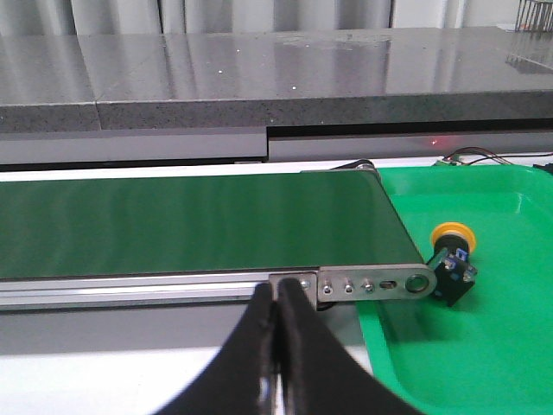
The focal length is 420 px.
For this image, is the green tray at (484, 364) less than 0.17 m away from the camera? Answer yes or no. no
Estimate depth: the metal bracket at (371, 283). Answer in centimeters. 29.2 cm
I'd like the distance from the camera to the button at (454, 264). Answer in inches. 13.3 in
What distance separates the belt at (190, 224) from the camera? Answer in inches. 13.6 in
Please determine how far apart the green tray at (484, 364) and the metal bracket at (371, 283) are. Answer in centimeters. 9.9 cm
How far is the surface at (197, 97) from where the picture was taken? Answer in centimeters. 57.3 cm
